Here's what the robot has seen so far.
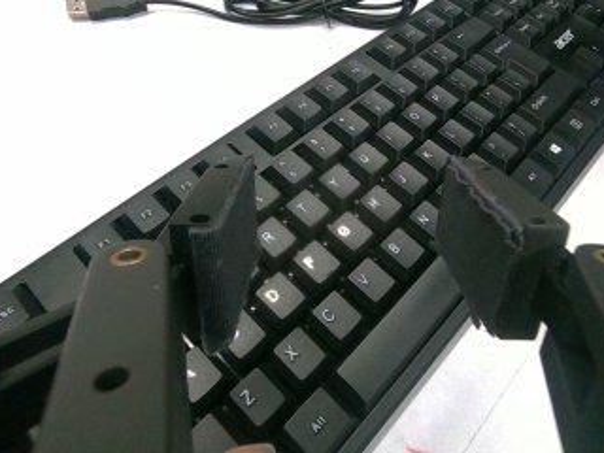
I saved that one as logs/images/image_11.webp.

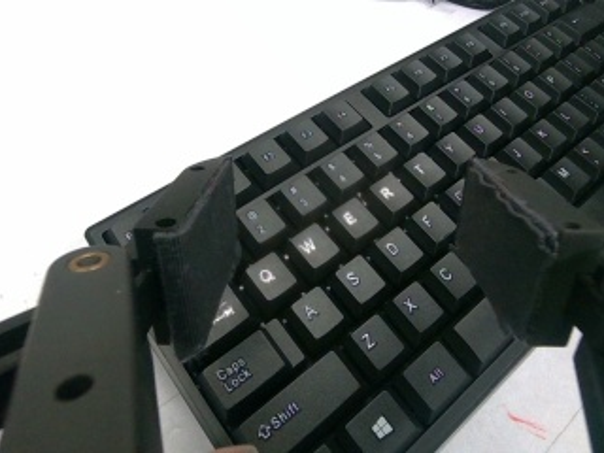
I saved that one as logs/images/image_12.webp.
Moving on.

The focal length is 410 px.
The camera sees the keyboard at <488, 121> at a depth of eighteen centimetres.
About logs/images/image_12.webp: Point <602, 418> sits six centimetres from the camera.
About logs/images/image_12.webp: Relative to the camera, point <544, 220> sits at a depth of seven centimetres.
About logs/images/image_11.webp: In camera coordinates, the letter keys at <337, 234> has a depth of sixteen centimetres.
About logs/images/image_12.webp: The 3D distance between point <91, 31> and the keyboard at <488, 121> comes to twenty-one centimetres.
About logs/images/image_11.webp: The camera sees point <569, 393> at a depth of seven centimetres.
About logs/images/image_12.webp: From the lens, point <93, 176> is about eighteen centimetres away.
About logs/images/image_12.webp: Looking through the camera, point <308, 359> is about thirteen centimetres away.
